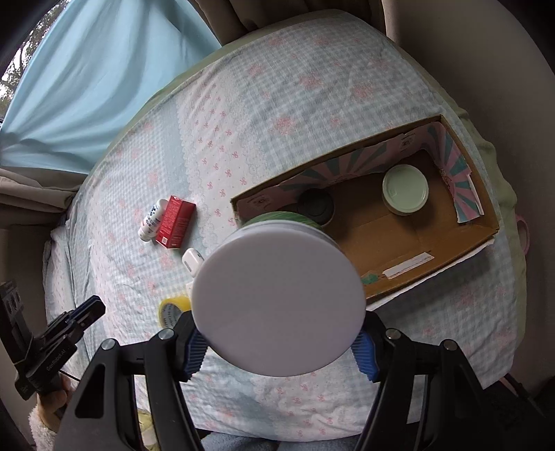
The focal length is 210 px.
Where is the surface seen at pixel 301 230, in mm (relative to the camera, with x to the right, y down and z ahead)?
(8, -2, 69)

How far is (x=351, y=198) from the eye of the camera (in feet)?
1.036

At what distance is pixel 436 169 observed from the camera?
0.262 m

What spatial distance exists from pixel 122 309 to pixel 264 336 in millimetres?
655

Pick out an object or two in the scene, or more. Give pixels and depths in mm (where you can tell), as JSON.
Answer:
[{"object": "white lid", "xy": [278, 298], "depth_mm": 72}, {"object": "pale-lidded jar", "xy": [405, 189], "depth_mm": 250}, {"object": "open cardboard box", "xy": [482, 239]}, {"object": "dark jar", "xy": [317, 206], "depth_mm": 287}]

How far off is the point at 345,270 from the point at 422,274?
0.184 m

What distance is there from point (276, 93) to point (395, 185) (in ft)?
1.001

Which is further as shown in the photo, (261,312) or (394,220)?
(394,220)

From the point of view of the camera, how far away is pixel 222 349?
80mm

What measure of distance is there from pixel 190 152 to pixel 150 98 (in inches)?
15.98

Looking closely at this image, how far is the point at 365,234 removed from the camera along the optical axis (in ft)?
1.012

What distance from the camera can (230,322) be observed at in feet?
0.248

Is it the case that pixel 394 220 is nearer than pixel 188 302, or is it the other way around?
pixel 394 220

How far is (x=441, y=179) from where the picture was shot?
0.849ft

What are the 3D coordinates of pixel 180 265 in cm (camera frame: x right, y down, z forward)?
(-21.2, 6.1, 42.7)

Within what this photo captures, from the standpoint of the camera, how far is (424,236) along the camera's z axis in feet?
0.897

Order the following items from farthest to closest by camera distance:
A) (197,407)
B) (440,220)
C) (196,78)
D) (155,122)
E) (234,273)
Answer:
(155,122) > (196,78) > (197,407) > (440,220) > (234,273)

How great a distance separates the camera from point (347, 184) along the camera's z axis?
1.037 ft
